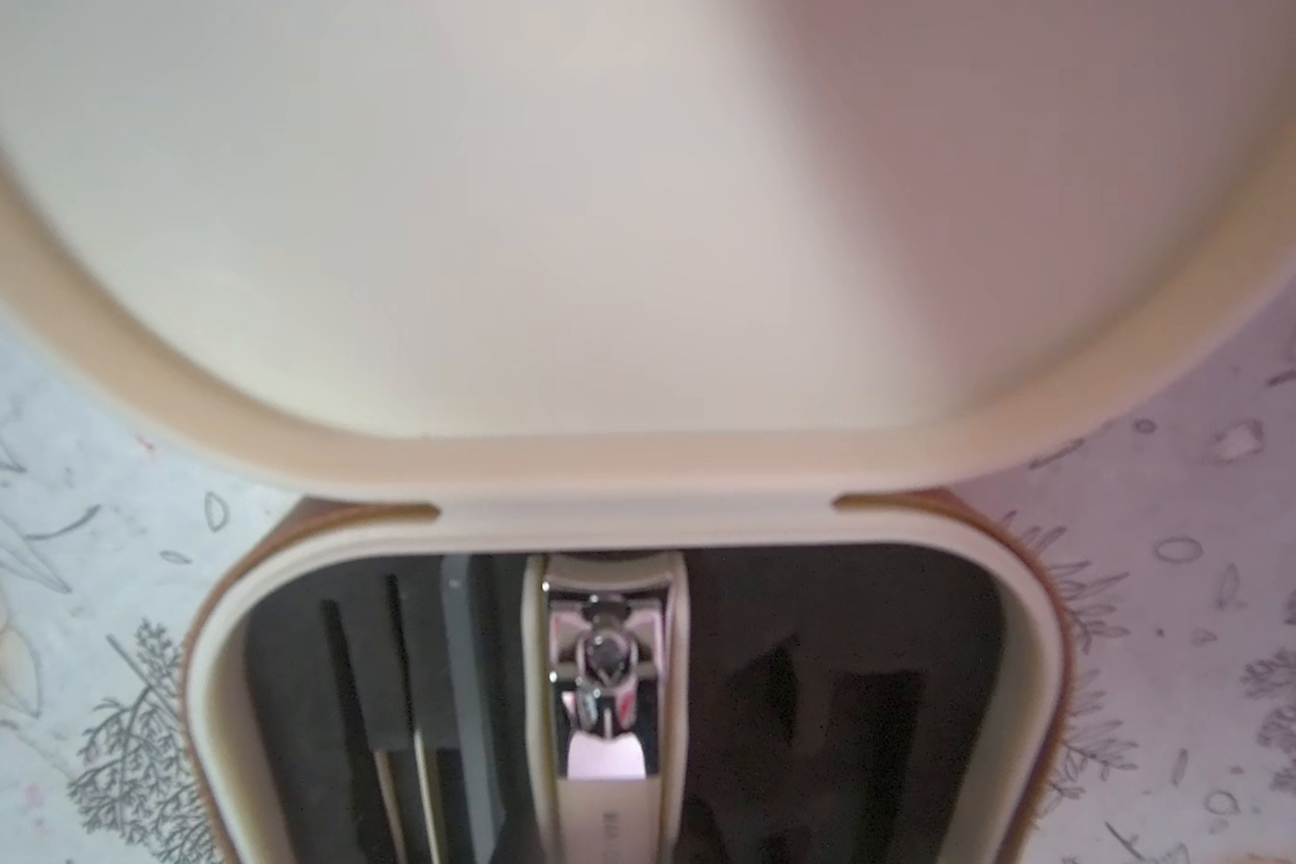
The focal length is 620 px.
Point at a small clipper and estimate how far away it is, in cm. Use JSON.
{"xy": [606, 617], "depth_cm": 7.0}
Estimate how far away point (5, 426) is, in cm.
8.0
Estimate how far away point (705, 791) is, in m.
0.091
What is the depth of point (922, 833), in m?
0.094
